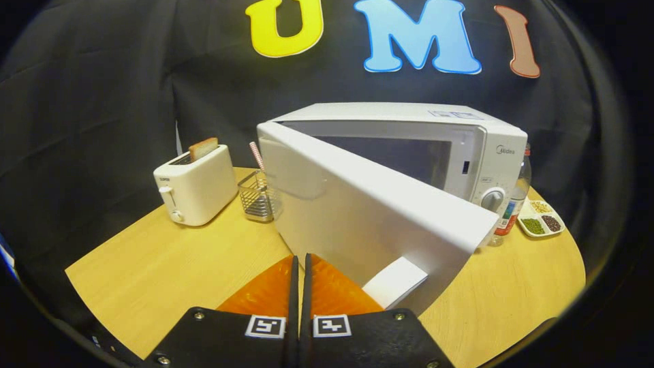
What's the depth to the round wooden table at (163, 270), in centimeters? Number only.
32.8

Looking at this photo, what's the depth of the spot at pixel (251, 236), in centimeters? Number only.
44.4

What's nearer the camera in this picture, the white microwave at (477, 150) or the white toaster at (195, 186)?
white microwave

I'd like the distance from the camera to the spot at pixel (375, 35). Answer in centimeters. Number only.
50.3

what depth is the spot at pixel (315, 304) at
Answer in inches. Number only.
3.6

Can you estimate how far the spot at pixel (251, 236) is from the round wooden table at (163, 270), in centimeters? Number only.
21.5

